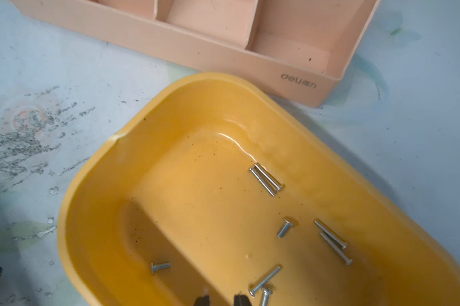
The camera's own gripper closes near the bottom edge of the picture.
[request] Tell me the gap between the fingertips and the short screw @ (287, 225).
[reply] about 12.2 centimeters
[request] How far the fingers are from the shallow yellow-orange plastic storage tub @ (165, 198)?
[reply] about 12.3 centimeters
